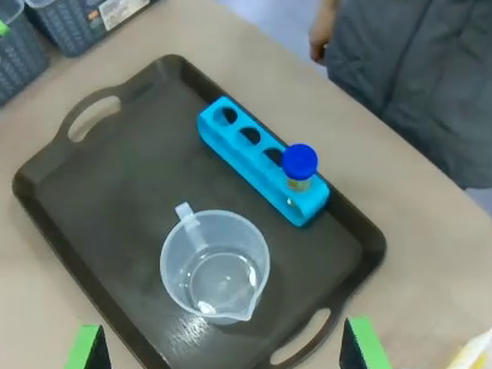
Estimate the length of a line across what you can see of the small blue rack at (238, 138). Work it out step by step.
Actual span: about 17.1 cm
Edges: (208, 108), (317, 211)
Span in pixels = sqrt((317 - 208)^2 + (211 - 108)^2) = 150 px
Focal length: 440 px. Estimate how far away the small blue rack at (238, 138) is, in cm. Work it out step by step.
Distance from the camera = focal length * actual span / span in pixels = 440 * 17.1 / 150 = 50.2 cm
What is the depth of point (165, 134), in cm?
55.8
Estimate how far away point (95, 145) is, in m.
0.563
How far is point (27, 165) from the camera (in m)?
0.536
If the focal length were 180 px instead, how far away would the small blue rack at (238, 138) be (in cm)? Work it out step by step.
Distance from the camera = focal length * actual span / span in pixels = 180 * 17.1 / 150 = 20.5 cm
